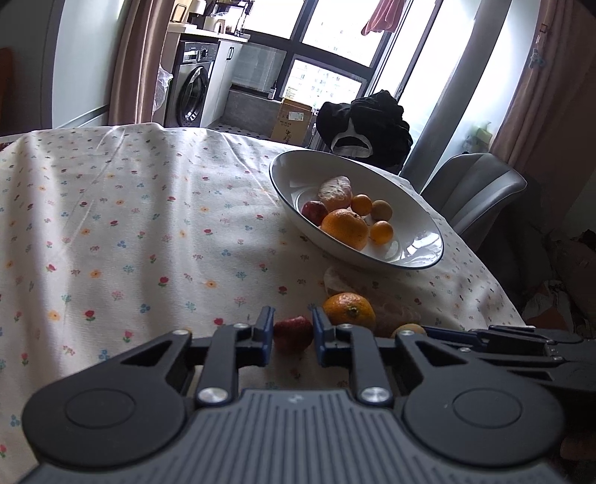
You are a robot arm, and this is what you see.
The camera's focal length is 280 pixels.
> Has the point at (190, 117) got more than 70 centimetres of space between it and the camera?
Yes.
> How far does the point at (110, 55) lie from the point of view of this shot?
About 62.6 centimetres.
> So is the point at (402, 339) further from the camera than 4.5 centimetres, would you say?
Yes.
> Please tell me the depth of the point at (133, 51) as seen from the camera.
About 69.3 centimetres.
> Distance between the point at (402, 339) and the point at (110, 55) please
About 112.4 centimetres.
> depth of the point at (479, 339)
About 15.6 centimetres.
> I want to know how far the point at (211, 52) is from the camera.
About 143.6 centimetres.
